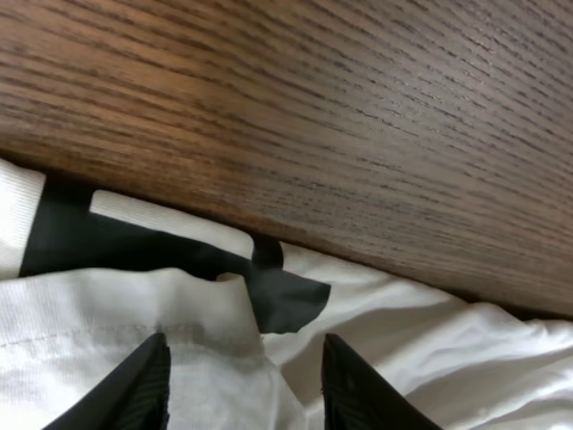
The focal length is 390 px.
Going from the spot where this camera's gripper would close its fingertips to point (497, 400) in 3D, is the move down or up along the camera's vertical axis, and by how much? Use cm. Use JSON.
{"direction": "down", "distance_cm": 5.2}

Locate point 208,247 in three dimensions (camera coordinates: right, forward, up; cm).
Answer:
(-2.0, 9.9, -0.9)

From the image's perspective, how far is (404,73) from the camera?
4.02 inches

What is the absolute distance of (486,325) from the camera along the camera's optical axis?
166 mm

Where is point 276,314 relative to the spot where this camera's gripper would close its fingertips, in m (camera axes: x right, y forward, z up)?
(0.007, 0.025, 0.003)

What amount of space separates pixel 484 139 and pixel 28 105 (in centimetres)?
12.4

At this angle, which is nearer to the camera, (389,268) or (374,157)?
(374,157)

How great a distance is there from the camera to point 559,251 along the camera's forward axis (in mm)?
180

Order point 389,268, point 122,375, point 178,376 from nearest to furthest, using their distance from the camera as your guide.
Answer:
point 122,375 → point 178,376 → point 389,268

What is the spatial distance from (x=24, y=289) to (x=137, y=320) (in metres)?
0.03

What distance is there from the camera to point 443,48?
0.10 m

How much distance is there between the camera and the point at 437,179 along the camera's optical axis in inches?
5.04

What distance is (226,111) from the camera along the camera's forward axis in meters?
0.09

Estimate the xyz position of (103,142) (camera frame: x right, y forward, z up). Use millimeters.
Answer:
(-41, 84, 16)

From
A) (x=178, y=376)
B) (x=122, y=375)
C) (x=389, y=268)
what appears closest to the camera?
(x=122, y=375)

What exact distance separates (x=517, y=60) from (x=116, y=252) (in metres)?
0.12

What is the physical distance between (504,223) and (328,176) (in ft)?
0.27

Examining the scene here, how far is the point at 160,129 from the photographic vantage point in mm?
87

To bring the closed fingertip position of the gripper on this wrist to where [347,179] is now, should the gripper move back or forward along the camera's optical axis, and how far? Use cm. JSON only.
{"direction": "forward", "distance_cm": 2.0}

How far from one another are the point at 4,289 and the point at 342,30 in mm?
96

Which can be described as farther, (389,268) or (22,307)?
(389,268)

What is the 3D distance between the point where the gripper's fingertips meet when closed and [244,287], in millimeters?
17

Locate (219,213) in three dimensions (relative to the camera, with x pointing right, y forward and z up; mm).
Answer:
(-19, 106, 0)

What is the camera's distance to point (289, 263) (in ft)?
0.37

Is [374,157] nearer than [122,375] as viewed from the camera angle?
No

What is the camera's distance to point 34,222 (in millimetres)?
79

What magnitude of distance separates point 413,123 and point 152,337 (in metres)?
0.09
